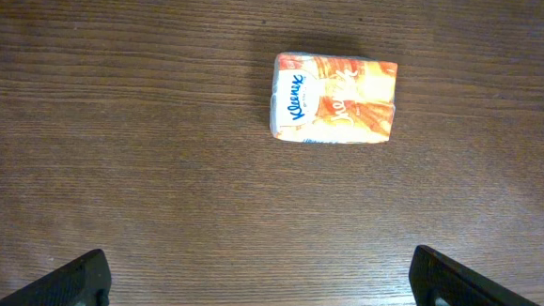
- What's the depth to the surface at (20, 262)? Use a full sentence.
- From the viewpoint of this photo, the surface at (20, 262) is 8.0 inches away.
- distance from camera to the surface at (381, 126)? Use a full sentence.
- Measured from the camera, the surface at (381, 126) is 7.7 inches away.
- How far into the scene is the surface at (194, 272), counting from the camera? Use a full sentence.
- Along the camera's viewing axis, the surface at (194, 272) is 8.5 inches out.
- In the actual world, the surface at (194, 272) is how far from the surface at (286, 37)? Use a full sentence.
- In the real scene, the surface at (194, 272) and the surface at (286, 37) are separated by 7.0 inches, point to point.
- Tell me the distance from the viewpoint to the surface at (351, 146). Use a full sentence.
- Relative to the camera, the surface at (351, 146) sits at a depth of 8.6 inches.
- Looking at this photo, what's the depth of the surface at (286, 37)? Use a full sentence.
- As far as I can tell, the surface at (286, 37) is 8.2 inches from the camera.
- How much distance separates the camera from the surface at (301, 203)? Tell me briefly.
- The depth at the surface at (301, 203) is 8.6 inches.
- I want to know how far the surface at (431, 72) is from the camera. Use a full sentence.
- The range from the camera to the surface at (431, 72) is 8.7 inches.
